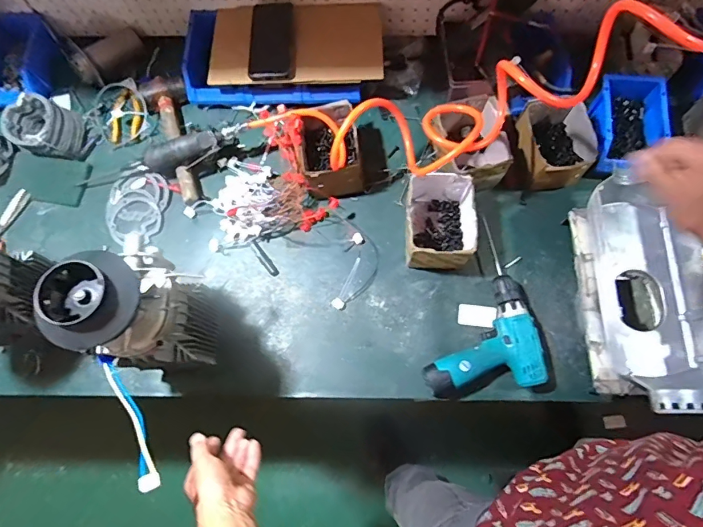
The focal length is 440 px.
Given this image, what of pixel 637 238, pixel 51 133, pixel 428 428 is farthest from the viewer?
pixel 428 428

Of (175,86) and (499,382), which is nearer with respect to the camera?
(499,382)

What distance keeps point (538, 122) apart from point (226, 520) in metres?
0.839

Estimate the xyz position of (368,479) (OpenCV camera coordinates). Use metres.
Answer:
(0.053, 0.651, 1.325)

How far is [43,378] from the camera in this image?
0.787m

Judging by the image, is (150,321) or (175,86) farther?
(175,86)

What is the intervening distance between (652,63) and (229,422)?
1.416m

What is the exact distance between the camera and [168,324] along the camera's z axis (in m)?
0.578

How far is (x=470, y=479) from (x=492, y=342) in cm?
74.7

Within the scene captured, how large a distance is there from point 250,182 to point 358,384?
42.4 centimetres

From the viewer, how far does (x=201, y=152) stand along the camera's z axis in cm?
82.1

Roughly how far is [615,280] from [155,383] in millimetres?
807

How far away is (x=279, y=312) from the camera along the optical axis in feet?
2.612

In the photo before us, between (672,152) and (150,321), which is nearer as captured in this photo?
(672,152)

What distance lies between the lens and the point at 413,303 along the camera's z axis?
0.780 meters

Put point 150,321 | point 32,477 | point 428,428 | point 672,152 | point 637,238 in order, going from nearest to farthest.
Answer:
point 672,152 → point 150,321 → point 637,238 → point 428,428 → point 32,477

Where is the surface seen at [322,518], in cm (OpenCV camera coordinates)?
(-8.5, 78.0, 135.4)

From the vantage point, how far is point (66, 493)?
1.402 metres

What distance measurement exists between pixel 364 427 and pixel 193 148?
92.2 centimetres

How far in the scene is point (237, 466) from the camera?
2.080ft

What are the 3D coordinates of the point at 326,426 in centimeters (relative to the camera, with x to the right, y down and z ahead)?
(-7.2, 49.6, 133.9)

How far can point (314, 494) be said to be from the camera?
1366 millimetres

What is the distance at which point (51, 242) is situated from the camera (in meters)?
0.874
